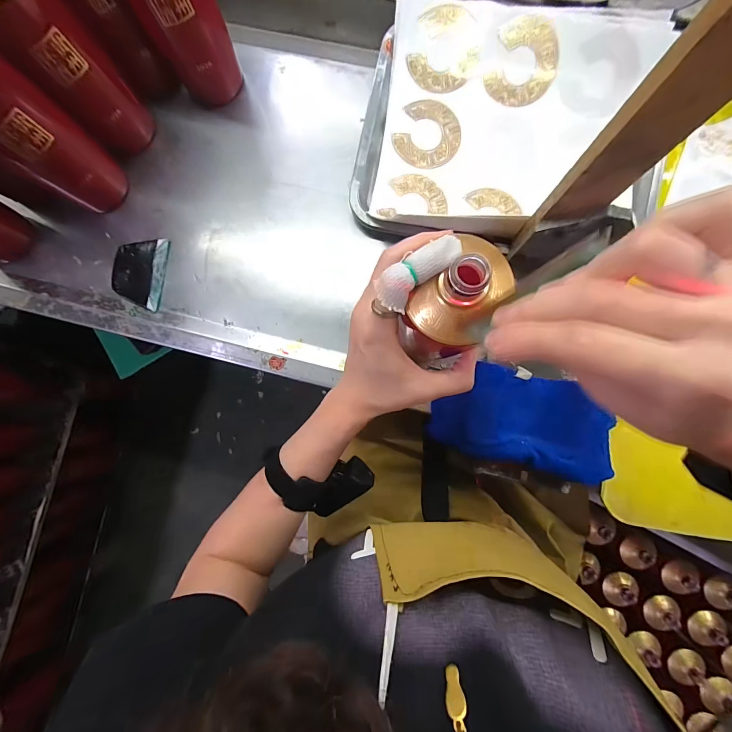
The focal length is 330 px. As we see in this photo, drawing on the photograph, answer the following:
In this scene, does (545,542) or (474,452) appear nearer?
(474,452)

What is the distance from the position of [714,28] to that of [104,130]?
21.65 inches

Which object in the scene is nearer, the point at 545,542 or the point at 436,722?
the point at 436,722

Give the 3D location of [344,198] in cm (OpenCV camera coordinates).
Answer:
(-2.7, -21.0, 41.6)

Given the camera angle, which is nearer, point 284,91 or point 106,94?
point 106,94

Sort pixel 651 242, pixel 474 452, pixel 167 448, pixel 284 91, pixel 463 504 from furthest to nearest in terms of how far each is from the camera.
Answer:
pixel 167 448
pixel 284 91
pixel 463 504
pixel 474 452
pixel 651 242

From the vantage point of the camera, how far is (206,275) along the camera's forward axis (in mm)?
420

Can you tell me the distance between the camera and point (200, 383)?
1094 mm

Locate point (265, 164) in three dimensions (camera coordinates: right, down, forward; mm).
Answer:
(-129, -261, 431)

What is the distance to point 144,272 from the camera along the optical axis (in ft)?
1.368

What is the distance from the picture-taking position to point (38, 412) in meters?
0.754

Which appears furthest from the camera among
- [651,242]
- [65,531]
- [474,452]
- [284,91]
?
[65,531]

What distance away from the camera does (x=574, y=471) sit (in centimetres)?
33.8

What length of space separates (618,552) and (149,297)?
107.9cm

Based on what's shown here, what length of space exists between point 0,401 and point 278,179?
76.3 centimetres

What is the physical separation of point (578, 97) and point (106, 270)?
619 mm

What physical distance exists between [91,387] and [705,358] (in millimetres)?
1118

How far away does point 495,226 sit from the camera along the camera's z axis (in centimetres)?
37.5

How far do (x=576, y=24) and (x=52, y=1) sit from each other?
1.767 feet

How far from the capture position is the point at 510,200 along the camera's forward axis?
1.319ft

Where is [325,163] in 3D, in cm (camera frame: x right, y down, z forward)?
(-5.1, -25.7, 42.2)

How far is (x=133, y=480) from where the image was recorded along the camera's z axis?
991 mm

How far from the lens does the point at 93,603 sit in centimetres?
95.0
